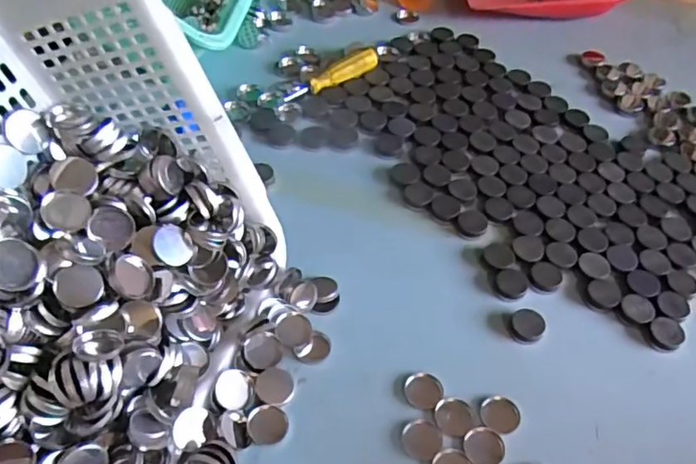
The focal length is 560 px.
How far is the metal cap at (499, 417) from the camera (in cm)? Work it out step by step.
Edges: (478, 414), (520, 414)
Actual size across the view ≈ 3.7 cm
Size in the image = 520 - 478 = 42 px
Depth = focal length × actual size / size in the image = 560 × 3.7 / 42 = 49.3 cm
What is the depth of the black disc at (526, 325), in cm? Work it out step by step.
Edges: (507, 325), (546, 325)
Actual size across the view ≈ 3.8 cm
Size in the image = 546 - 507 = 39 px
Depth = focal length × actual size / size in the image = 560 × 3.8 / 39 = 54.6 cm
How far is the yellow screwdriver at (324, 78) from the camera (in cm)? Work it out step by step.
Edges: (283, 98), (378, 55)
Actual size across the view ≈ 13.6 cm
Size in the image = √((378 - 283)² + (98 - 55)²) = 104 px
Depth = focal length × actual size / size in the image = 560 × 13.6 / 104 = 73.2 cm
